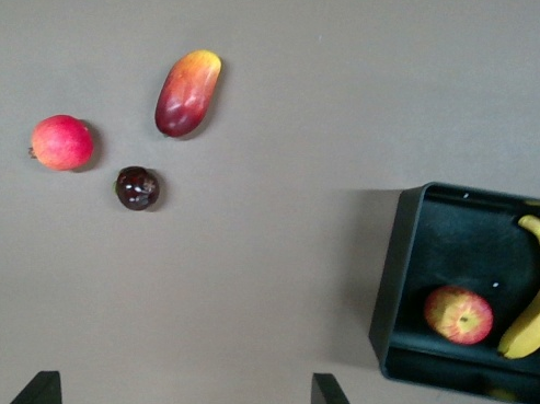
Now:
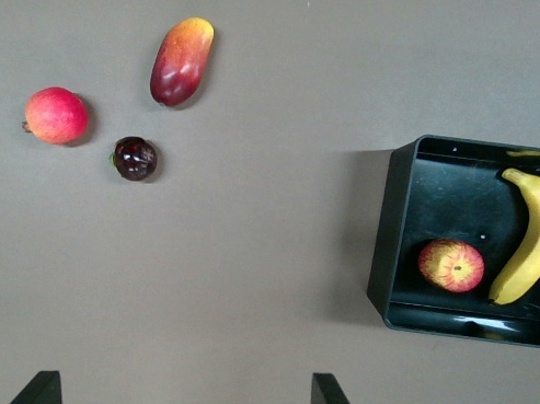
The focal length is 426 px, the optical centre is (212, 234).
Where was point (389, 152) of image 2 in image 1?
[398, 192]
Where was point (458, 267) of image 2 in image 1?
[464, 319]
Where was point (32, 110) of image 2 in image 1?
[37, 137]
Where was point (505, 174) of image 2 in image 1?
[522, 221]
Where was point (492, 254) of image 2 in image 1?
[504, 303]
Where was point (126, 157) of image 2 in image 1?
[127, 187]
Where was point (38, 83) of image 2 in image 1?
[46, 108]
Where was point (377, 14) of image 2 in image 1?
[391, 50]
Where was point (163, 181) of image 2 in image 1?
[165, 210]
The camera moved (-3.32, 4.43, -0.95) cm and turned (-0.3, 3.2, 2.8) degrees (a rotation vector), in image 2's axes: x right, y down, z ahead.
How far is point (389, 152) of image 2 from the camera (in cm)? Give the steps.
In image 1: (398, 192)
Lens distortion: small
Without the rotation = (398, 192) rotated by (0.3, -3.2, -2.8) degrees = (368, 182)
Disparity in y = 182 − 152 = 30 px
Pixels from centre = 182 − 234 = -52 px
Depth = (focal length × move down − pixels from centre × move ahead) / disparity = (426 × 4.43 − (-52) × (-0.95)) / 30 = (1887.18 − 49.4) / 30 = 1837.78 / 30 = 61.3 cm
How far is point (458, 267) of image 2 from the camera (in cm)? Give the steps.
In image 1: (464, 319)
Lens distortion: small
Without the rotation = (464, 319) rotated by (0.3, -3.2, -2.8) degrees = (436, 303)
Disparity in y = 303 − 267 = 36 px
Pixels from centre = 303 − 234 = 69 px
Depth = (focal length × move down − pixels from centre × move ahead) / disparity = (426 × 4.43 − 69 × (-0.95)) / 36 = (1887.18 − (-65.55)) / 36 = 1952.73 / 36 = 54.2 cm
